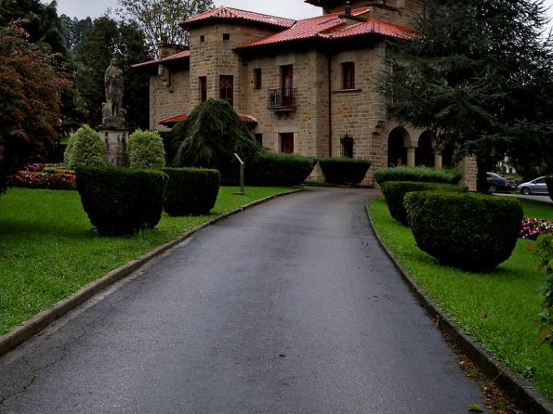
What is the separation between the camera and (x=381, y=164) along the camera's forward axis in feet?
116

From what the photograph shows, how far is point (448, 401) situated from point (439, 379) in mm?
580

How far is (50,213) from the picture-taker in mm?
16517

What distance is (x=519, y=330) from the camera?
730 cm

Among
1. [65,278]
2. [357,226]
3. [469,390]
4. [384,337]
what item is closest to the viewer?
[469,390]

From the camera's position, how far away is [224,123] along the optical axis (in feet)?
101

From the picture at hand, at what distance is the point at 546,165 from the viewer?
110 feet

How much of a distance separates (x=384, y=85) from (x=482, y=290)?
73.2ft

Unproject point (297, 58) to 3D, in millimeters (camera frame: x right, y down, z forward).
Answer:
(1105, -7764, 36954)

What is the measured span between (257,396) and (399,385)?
3.94 feet

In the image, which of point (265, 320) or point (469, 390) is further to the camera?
point (265, 320)

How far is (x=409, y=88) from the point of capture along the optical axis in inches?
1163

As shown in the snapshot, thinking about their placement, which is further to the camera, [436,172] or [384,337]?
[436,172]

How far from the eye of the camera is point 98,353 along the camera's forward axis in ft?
20.4

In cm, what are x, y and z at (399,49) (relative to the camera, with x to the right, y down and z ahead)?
(557, -722, 3295)

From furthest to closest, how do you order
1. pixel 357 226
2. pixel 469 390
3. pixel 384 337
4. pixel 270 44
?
pixel 270 44 → pixel 357 226 → pixel 384 337 → pixel 469 390

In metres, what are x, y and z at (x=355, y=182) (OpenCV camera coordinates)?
(3.70, -1.20, 34.46)

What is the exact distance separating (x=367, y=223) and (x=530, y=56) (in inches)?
601

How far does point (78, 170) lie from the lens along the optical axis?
497 inches

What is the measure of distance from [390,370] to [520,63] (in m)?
26.5

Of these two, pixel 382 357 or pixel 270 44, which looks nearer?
pixel 382 357

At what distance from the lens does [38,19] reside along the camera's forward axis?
38962 millimetres

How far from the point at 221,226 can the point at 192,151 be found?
14.9 metres
